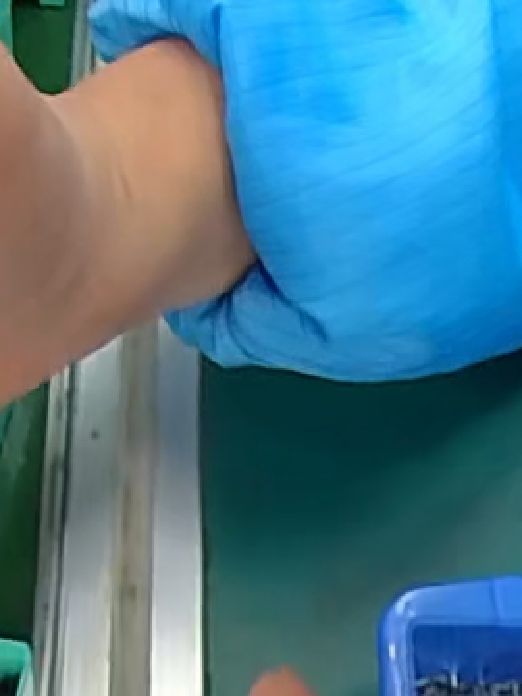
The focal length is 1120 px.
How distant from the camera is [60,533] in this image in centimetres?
31.2

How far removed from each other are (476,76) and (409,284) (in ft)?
0.162

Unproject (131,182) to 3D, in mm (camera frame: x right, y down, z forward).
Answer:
(-24, -31, 204)

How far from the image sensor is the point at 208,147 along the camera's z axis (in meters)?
0.218

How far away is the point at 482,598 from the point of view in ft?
0.815

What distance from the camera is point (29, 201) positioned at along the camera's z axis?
0.523 feet

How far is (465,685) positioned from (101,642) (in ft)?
0.304

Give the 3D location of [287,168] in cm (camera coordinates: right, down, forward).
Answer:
(0.5, -3.5, 21.5)

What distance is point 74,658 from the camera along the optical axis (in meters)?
0.296

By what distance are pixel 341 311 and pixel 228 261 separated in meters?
0.031

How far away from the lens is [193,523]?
31.2 cm

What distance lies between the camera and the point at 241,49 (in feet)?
0.693

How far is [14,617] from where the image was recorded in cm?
30.5

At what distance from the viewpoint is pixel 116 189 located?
19.6 centimetres

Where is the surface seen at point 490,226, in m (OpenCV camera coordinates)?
(0.050, -0.027, 0.242)
